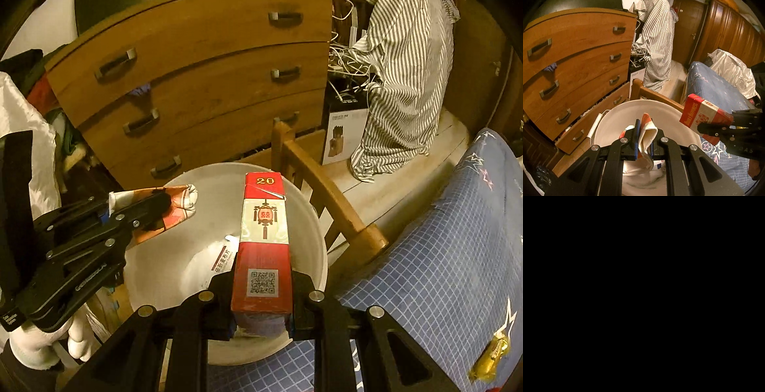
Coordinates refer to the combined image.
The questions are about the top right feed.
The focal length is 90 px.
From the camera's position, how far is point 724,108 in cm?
38.8

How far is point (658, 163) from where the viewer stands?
236 millimetres

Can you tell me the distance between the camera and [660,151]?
0.217 feet

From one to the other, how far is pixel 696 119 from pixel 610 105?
0.673m

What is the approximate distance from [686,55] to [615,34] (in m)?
2.308

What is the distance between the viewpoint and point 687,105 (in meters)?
0.135

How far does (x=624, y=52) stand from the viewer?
22.70 inches

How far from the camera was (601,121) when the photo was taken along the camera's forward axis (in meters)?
0.169

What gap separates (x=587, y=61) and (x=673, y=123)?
44.0 centimetres

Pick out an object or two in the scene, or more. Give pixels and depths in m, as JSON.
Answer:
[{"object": "striped cloth", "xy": [659, 45], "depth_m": 0.997}, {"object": "round white plastic bucket", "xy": [616, 121], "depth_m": 0.225}, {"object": "carton", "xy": [704, 115], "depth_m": 0.113}, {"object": "crumpled white-and-orange wrapper", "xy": [647, 136], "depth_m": 0.078}]

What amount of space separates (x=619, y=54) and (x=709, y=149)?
2.113 ft

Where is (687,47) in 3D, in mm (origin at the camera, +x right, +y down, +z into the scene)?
(1140, -1343, 1996)

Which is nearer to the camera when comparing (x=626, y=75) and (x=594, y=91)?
(x=594, y=91)

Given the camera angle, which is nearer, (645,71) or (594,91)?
(594,91)

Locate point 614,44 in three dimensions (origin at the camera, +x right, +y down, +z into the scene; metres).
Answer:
(-0.168, -0.305, 0.452)

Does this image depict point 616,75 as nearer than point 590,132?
No

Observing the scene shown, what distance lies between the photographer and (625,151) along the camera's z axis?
6.7cm

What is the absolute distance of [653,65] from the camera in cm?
94.6
